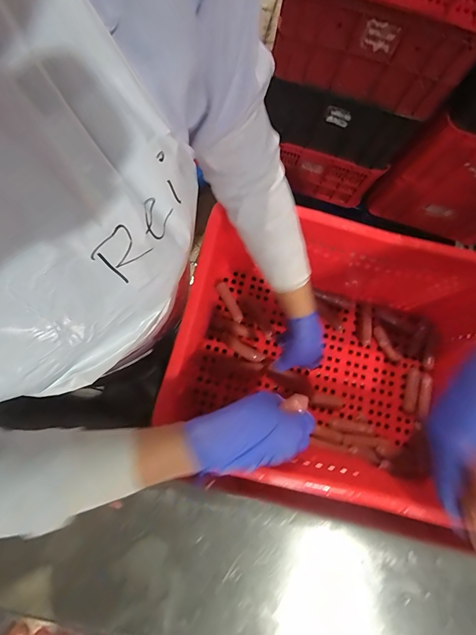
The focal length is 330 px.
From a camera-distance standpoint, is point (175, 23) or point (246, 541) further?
point (246, 541)

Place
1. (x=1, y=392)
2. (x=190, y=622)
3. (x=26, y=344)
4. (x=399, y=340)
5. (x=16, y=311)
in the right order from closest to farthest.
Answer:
(x=16, y=311) < (x=26, y=344) < (x=1, y=392) < (x=190, y=622) < (x=399, y=340)

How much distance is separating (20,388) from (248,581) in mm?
346

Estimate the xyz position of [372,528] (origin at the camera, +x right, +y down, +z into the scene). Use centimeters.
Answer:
(16.5, 25.8, 41.8)

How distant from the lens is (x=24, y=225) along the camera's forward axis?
0.14 m

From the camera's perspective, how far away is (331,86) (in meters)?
0.95

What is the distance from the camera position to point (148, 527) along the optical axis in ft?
1.29

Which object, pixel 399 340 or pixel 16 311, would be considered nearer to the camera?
pixel 16 311

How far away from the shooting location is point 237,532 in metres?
0.40

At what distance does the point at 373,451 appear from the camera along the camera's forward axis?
2.044 feet

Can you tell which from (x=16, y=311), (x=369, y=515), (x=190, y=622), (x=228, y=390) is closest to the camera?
(x=16, y=311)

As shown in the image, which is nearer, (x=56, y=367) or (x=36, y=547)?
(x=56, y=367)

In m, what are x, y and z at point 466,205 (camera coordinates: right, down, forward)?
(0.911, -0.450, 1.306)

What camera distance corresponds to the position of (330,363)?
682 mm

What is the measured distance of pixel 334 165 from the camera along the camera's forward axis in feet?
4.07

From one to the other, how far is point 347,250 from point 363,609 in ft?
1.51

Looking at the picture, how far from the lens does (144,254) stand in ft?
0.70

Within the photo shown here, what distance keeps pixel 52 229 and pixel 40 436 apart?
0.23m

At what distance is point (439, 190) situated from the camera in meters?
1.28

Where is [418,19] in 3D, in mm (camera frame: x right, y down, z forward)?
(408, -676, 715)

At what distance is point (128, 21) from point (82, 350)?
0.19 metres

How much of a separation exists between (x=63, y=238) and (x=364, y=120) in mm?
1157

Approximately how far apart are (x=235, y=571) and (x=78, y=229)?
41.3 cm
